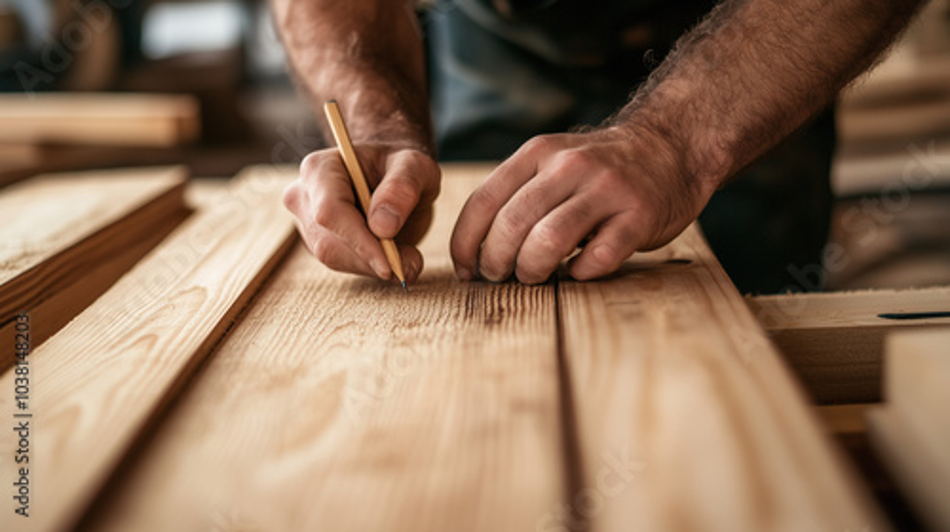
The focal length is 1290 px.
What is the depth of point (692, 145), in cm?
84.8
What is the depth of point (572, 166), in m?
0.805
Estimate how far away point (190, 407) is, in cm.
67.9
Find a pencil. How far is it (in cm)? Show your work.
Location: (360, 183)
Endpoints: (327, 103), (405, 289)
Span in the image = sqrt((405 - 327)^2 + (289 - 103)^2) = 202 px
Real span ≈ 13.0 cm
Distance from the camera = focal length * real span / span in the image = 1290 * 13.0 / 202 = 83.0 cm
